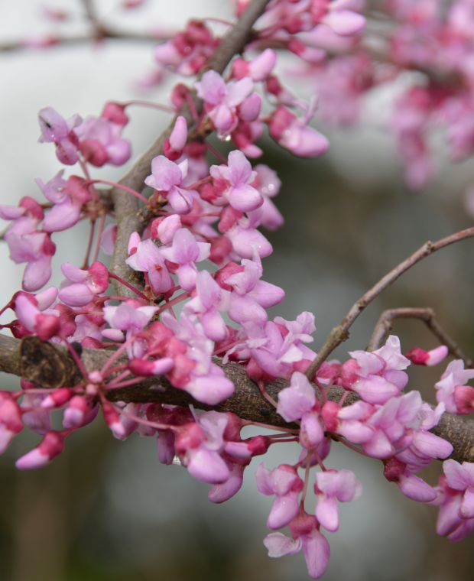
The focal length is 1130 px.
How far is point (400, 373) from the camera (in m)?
0.18
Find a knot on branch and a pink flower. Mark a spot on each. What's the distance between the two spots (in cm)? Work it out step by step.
Knot on branch: pixel (47, 365), depth: about 16.3 cm
Pink flower: pixel (197, 363), depth: about 16.2 cm
Offset across the image: about 2.2 cm
Depth offset = 16.3 - 16.2 = 0.1 cm
Total distance = sqrt(offset across the image^2 + depth offset^2) = sqrt(2.2^2 + 0.1^2) = 2.2 cm
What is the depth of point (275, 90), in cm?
22.8
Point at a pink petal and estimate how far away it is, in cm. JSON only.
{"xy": [296, 398], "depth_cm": 16.7}
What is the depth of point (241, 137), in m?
0.21
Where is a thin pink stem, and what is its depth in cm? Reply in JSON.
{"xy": [123, 188], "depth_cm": 19.3}
